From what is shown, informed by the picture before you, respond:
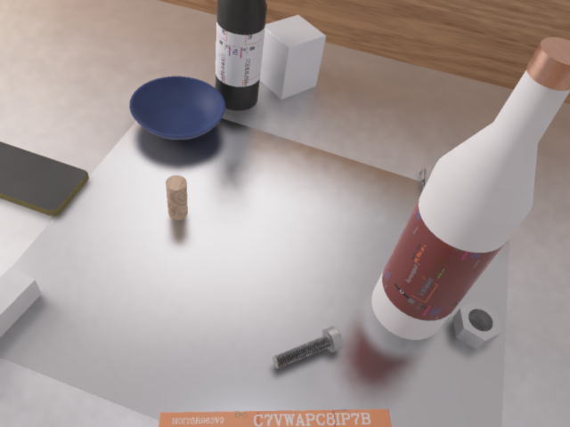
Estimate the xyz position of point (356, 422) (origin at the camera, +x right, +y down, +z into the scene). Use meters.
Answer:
(0.058, 0.169, 0.408)

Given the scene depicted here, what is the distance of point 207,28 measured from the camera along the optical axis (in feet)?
2.672

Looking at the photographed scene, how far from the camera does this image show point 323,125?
0.696m

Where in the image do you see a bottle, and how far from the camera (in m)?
(471, 204), 0.358 m

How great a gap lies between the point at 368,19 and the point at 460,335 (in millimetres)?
614

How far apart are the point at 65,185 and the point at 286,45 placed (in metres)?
0.324

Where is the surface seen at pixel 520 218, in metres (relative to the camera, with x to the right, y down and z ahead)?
(0.170, 0.004, 0.365)

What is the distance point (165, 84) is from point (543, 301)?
53.1cm

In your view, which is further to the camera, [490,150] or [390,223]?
[390,223]

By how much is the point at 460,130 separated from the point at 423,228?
37.8 centimetres

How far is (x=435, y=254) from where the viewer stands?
403 mm

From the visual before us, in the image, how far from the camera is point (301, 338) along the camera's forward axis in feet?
1.599

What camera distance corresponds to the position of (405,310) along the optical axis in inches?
18.49

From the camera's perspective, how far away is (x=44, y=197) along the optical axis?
546mm

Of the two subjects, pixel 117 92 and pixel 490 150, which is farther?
pixel 117 92

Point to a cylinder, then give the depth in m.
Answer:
(176, 197), 0.531 m

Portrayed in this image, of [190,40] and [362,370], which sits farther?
[190,40]

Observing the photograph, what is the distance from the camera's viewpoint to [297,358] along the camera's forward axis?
18.15 inches

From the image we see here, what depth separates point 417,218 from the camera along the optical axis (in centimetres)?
41.1
